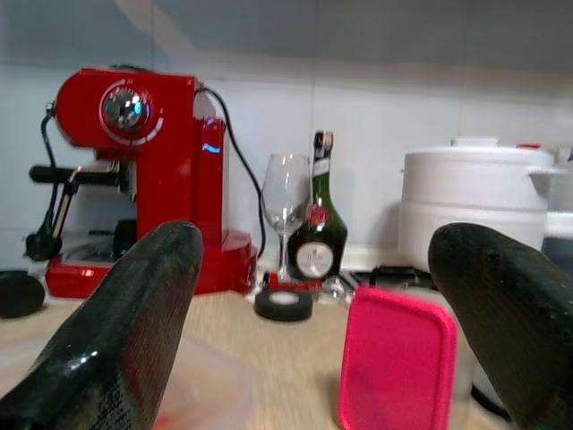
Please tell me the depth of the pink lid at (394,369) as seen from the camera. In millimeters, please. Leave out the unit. 203
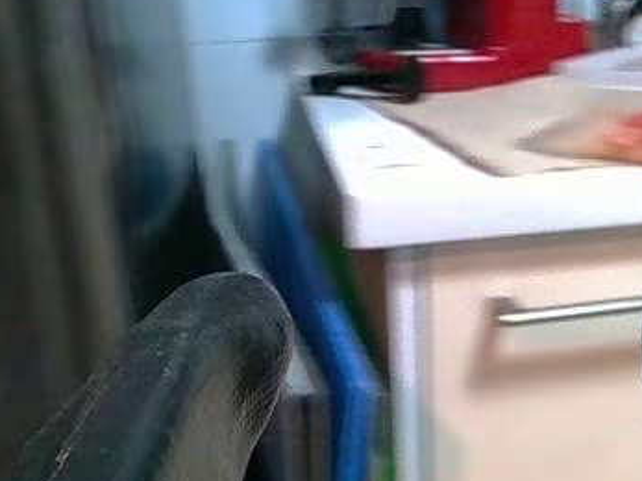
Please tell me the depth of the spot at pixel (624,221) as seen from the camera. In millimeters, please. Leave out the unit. 483
